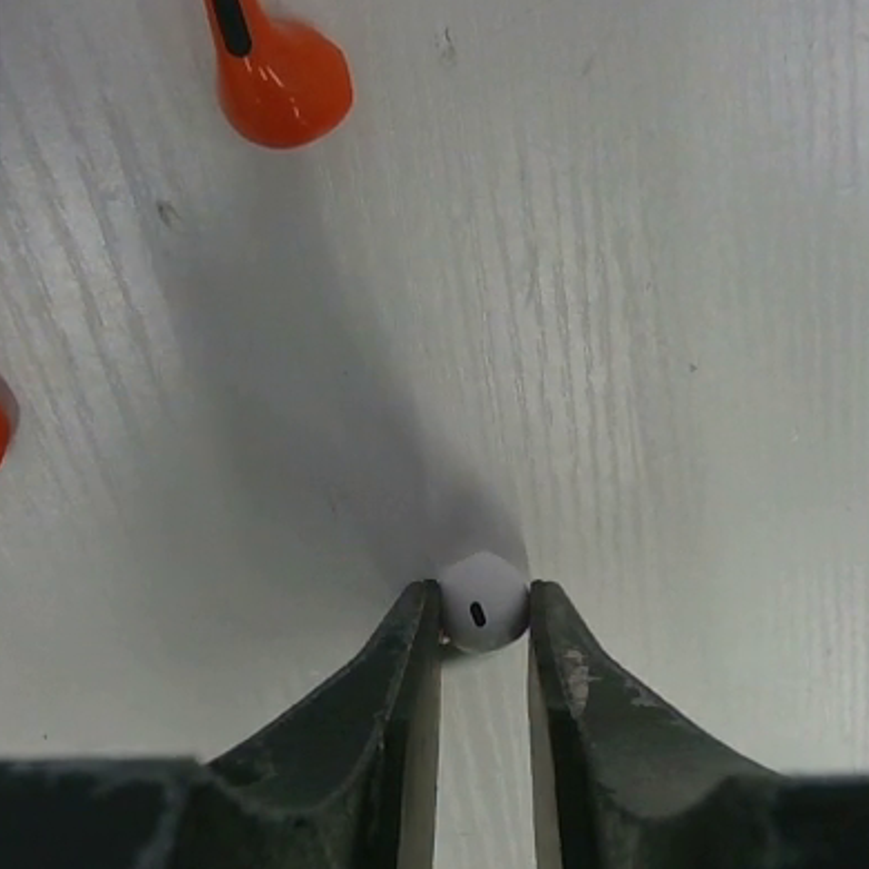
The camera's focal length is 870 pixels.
### Nearest to the fingers out of the white earbud at [486, 591] and the red earbud at [288, 94]?
The white earbud

